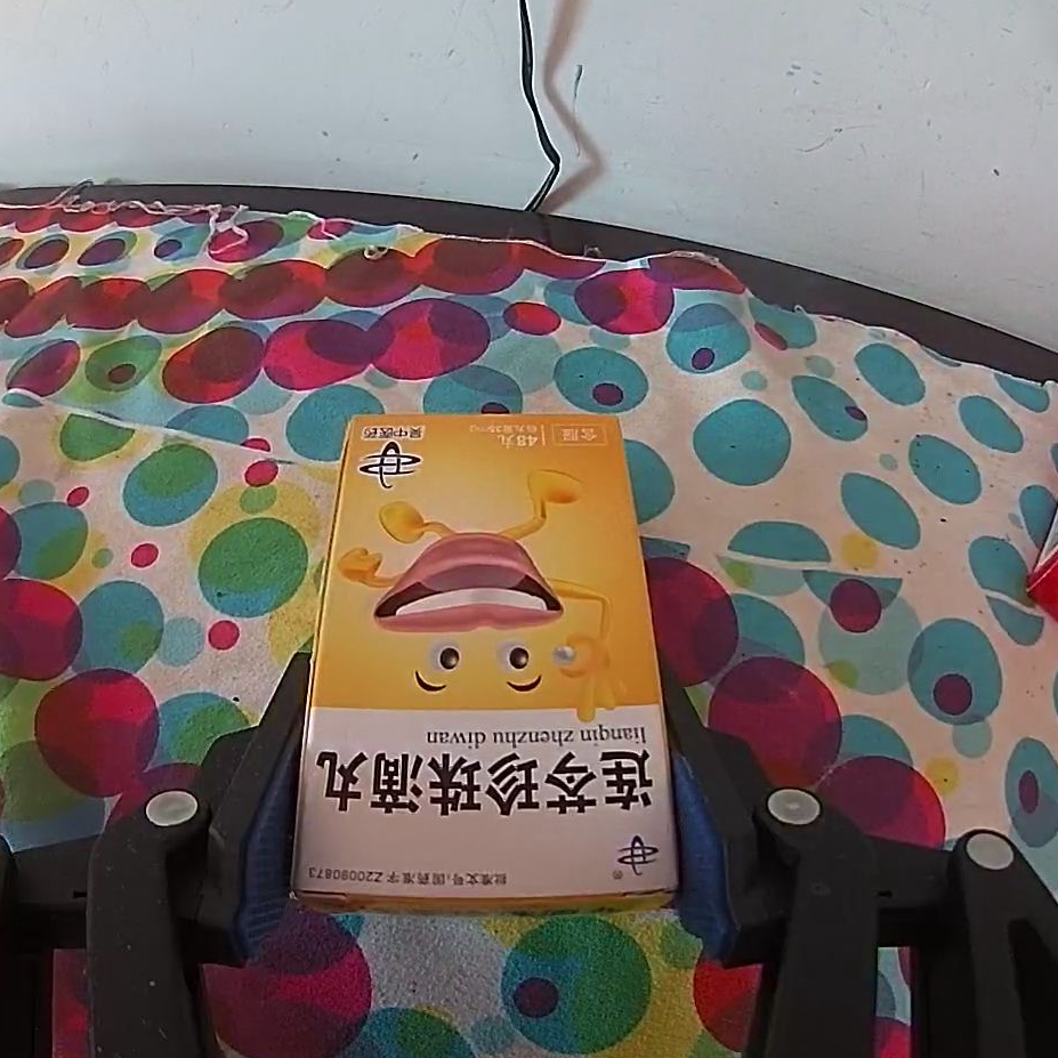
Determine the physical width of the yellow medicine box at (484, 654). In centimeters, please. 5.4 cm
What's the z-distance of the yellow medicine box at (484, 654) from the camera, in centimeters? 10.4 cm
